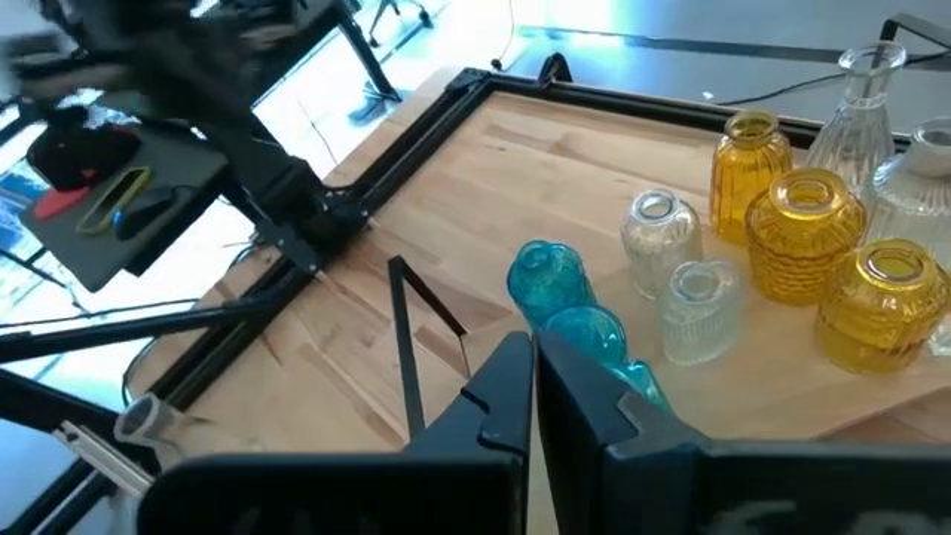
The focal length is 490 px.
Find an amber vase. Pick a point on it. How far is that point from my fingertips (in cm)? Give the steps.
Where the fingertips would meet: at (531, 350), depth ≈ 10.9 cm
Amber vase: at (754, 153), depth ≈ 36.4 cm
Ahead = object depth - fingertip depth = 36.4 - 10.9 = 25.5 cm
Right of the fingertips ≈ 19.3 cm
Down from the fingertips ≈ -10.5 cm
Total distance = √(ahead² + right² + down²) = √(25.5² + 19.3² + (-10.5)²) = 33.7 cm
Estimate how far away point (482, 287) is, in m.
0.573
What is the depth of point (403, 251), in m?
0.665
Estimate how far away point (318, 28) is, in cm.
99.6
